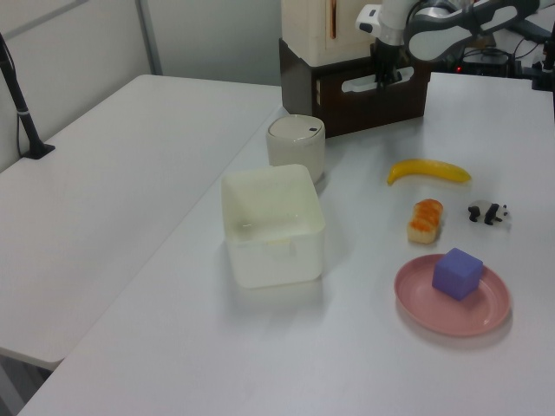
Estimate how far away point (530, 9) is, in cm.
92.7
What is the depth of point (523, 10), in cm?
93.0
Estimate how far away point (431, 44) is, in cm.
103.4
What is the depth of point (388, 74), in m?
1.325
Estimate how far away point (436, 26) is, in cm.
101.2
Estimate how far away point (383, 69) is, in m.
1.291
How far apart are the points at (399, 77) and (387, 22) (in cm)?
15.8
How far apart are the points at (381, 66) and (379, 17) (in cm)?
14.7
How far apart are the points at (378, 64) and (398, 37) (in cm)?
14.3
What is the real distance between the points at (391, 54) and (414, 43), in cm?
17.6
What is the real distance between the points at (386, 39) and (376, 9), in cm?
7.5
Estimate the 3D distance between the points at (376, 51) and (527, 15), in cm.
37.3
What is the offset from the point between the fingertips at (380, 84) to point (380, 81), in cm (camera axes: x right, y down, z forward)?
-0.6, -0.1, -3.2
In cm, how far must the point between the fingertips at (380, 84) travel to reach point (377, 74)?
3.8
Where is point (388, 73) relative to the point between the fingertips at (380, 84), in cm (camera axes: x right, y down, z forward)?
1.1, -1.6, -5.3
